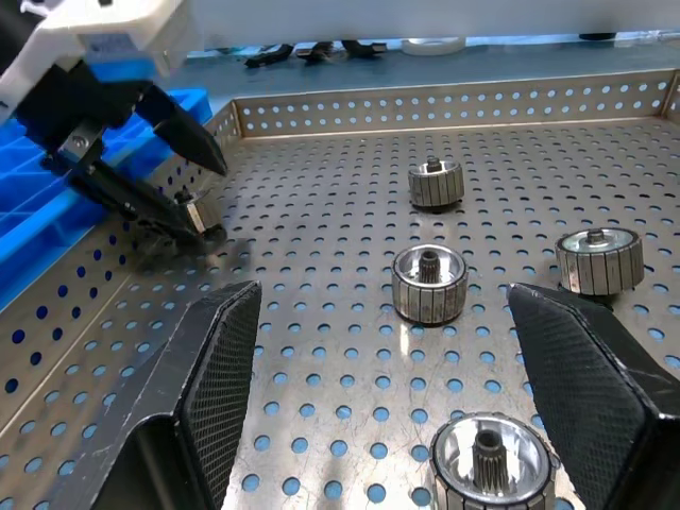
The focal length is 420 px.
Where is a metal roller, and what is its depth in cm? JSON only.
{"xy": [600, 259], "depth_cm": 18.9}
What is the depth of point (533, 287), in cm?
9.6
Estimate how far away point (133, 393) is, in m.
0.06
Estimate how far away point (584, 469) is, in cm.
7.1
